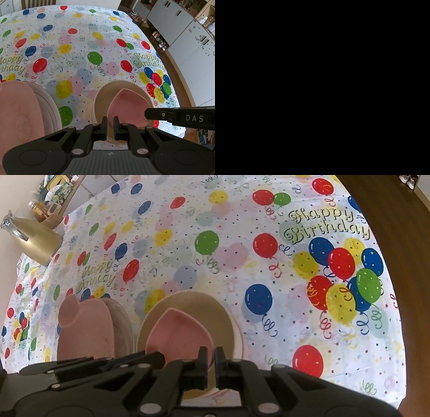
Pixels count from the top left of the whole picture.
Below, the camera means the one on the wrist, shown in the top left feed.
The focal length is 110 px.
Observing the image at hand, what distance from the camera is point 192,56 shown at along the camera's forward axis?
55.05 inches

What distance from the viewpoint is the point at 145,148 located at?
0.06 m

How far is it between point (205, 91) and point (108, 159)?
1961 mm

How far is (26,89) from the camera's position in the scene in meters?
0.18

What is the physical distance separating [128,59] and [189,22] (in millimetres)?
1915

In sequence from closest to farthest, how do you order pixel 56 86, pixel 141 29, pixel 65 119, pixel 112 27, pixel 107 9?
pixel 65 119
pixel 56 86
pixel 112 27
pixel 107 9
pixel 141 29

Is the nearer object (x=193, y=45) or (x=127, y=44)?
(x=127, y=44)

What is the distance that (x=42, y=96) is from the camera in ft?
0.66

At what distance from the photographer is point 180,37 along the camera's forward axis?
5.016ft

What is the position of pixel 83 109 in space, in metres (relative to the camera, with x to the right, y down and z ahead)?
(-0.056, 0.051, 0.250)

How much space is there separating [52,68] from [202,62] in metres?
1.94

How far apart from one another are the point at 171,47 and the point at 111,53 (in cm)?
199.1

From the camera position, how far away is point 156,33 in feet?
6.77

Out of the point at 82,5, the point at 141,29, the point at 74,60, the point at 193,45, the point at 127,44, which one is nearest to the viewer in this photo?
the point at 74,60

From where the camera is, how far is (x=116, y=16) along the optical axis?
0.52m

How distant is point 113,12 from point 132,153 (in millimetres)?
669

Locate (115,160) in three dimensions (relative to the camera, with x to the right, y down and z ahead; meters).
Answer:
(0.004, 0.039, 0.050)

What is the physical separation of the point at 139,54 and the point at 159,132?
378mm

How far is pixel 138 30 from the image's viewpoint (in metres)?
0.51

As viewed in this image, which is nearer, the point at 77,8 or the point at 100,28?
the point at 100,28

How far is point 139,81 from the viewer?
1.115 feet

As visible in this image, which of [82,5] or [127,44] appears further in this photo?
[82,5]

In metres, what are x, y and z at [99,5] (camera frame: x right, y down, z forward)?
(-0.104, -0.992, 1.058)
